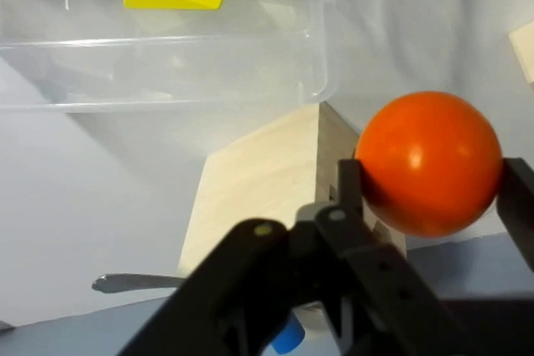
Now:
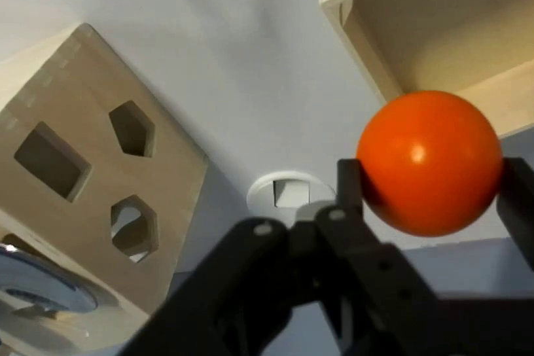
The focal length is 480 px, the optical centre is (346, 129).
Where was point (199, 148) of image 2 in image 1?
hidden
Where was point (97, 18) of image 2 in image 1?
[329, 94]
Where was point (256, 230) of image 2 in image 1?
on the gripper
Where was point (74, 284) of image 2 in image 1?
hidden
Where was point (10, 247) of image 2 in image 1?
hidden
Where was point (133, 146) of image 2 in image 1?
hidden
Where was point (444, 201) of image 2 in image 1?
moved
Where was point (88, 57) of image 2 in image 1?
[331, 126]
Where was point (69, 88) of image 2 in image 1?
[331, 154]
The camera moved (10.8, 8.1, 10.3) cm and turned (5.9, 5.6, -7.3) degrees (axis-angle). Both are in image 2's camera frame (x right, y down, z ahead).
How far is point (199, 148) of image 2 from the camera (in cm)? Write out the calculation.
Same point in image 1: hidden, so can't triangulate
Estimated depth ≈ 38.6 cm
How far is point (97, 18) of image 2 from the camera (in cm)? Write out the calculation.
Same point in image 1: (329, 94)
Lens distortion: small
Without the rotation = (329, 94) rotated by (-5.9, -5.6, 7.3) degrees = (283, 138)
Shift in x = 283 − 97 = 186 px
Pixels from centre = 283 − 346 = -63 px
Depth = (focal length × move right − pixels from centre × move ahead) / shift = (480 × 10.8 − (-63) × 10.3) / 186 = (5184 − (-648.9)) / 186 = 5832.9 / 186 = 31.4 cm
